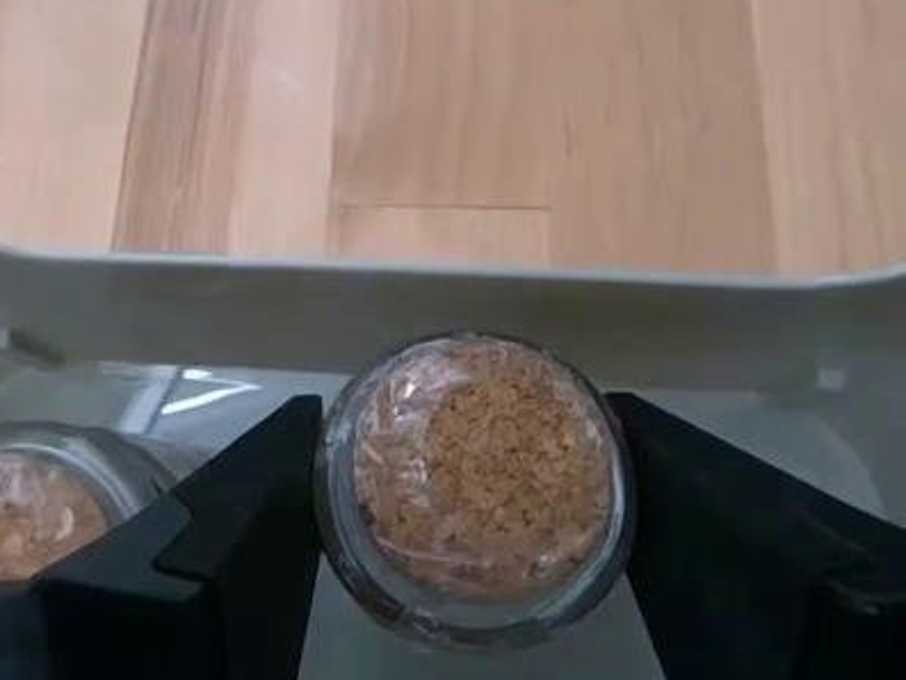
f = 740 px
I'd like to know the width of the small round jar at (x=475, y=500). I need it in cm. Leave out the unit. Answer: 3.6
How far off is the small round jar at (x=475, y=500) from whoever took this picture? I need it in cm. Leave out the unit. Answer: 8.2
